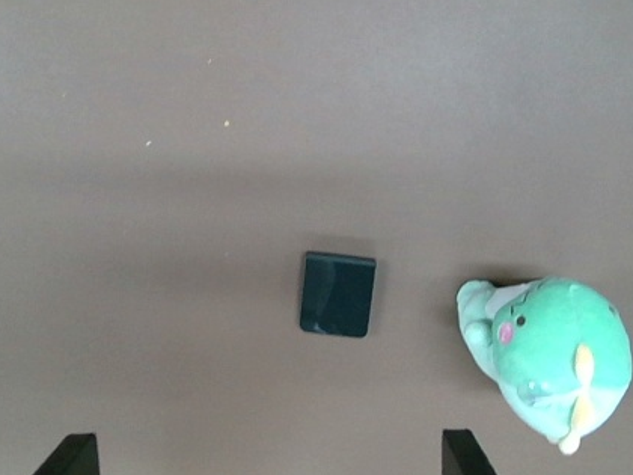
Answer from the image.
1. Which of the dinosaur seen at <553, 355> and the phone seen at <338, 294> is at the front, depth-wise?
the dinosaur
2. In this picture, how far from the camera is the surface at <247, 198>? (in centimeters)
59.6 centimeters
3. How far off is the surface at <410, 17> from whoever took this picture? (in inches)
21.5 inches
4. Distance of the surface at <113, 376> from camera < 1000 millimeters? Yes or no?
yes
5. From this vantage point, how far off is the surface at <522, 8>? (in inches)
21.1 inches
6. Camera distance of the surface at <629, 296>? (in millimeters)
586 millimeters
